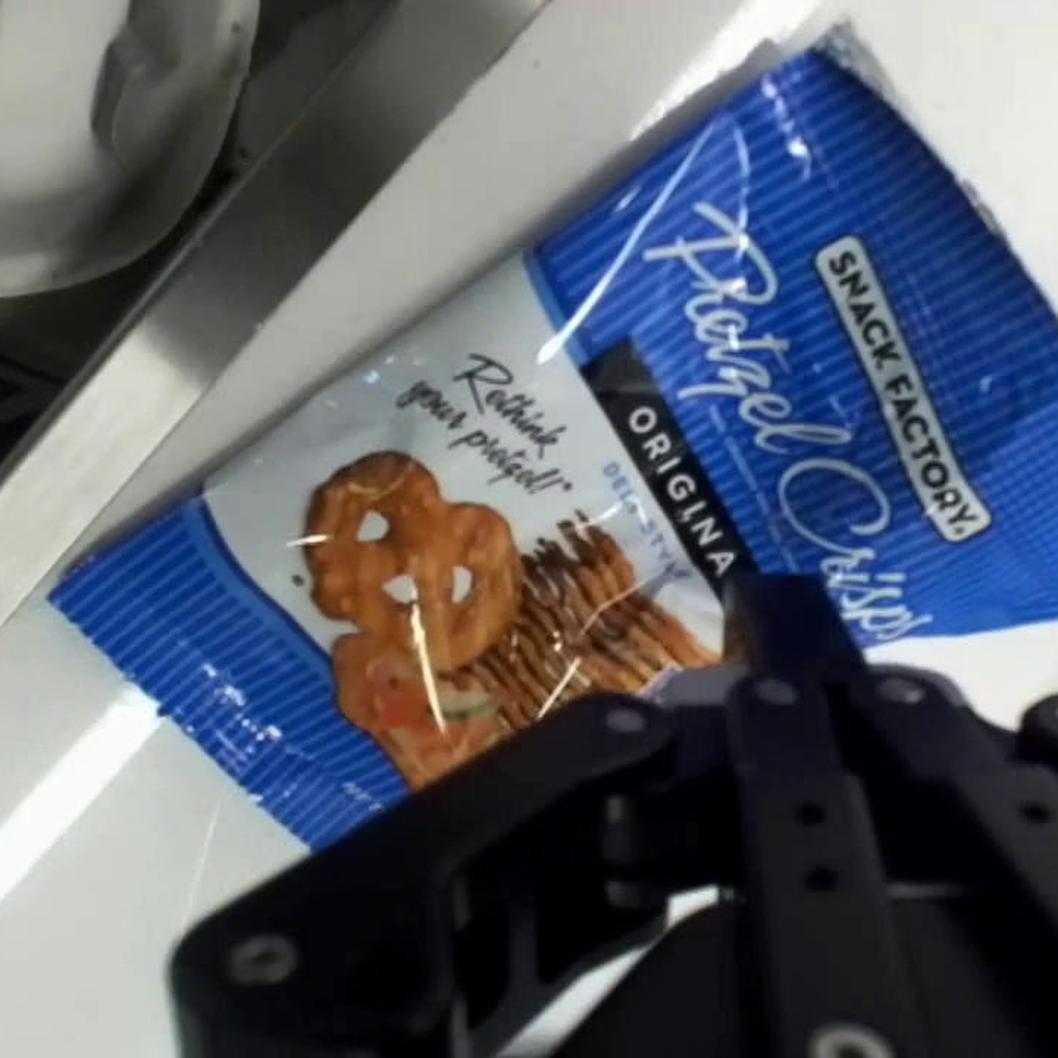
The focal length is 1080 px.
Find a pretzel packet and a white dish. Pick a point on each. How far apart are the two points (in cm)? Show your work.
Pretzel packet: at (754, 384), depth ≈ 19.5 cm
White dish: at (30, 185), depth ≈ 30.5 cm
Difference in the image plane ≈ 19.9 cm
Depth difference = 30.5 - 19.5 = 11.0 cm
Total distance = √(difference in the image plane² + depth difference²) = √(19.9² + 11.0²) = 22.7 cm
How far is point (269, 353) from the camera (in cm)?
19.9
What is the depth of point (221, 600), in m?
0.20
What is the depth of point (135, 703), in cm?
21.9
